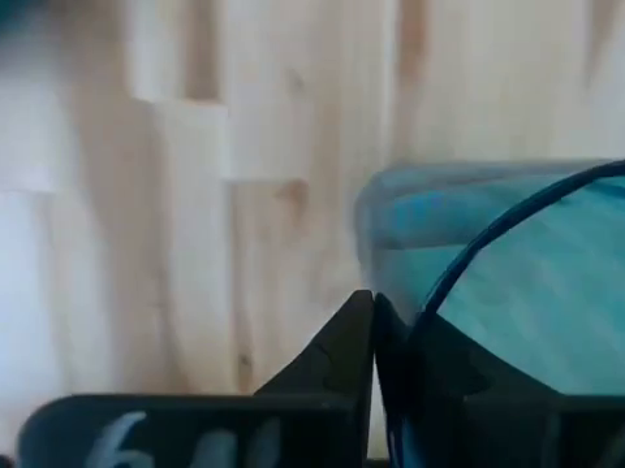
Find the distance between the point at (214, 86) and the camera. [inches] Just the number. 8.8
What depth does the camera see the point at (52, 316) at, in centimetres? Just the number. 25.3
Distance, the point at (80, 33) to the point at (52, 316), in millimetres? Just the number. 155
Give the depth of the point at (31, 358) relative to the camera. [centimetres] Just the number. 25.9
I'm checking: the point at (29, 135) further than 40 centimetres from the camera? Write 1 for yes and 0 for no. 0
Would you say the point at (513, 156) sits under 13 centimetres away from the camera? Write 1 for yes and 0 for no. 0
